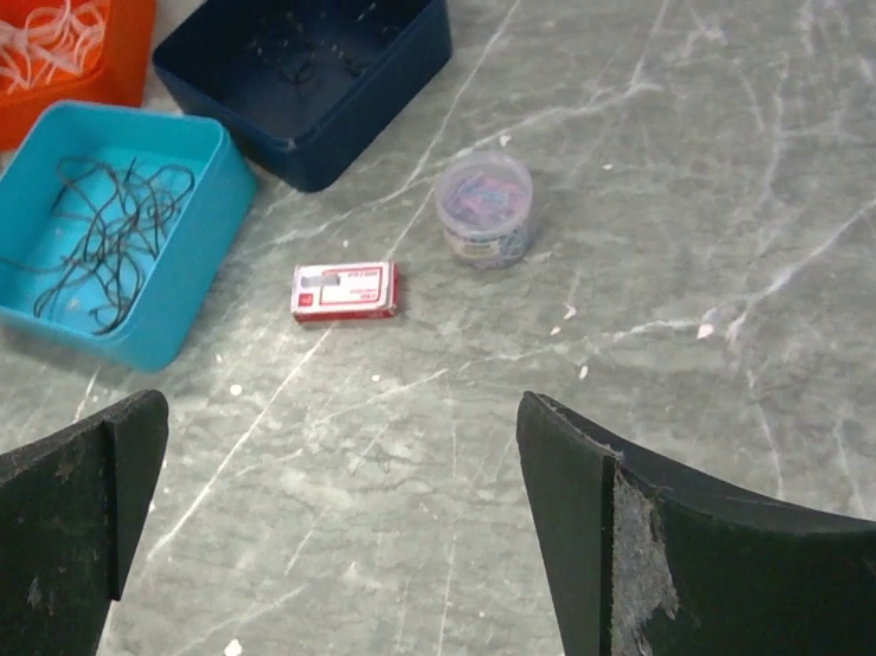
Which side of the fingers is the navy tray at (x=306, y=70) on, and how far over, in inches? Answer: 1.8 in left, roughly.
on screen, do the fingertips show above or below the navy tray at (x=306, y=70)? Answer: In the photo, the fingertips are below the navy tray at (x=306, y=70).
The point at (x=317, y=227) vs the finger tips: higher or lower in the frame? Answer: In the frame, the point at (x=317, y=227) appears higher than the finger tips.
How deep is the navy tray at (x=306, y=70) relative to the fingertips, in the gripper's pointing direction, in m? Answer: Roughly 0.429 m ahead of the tips.
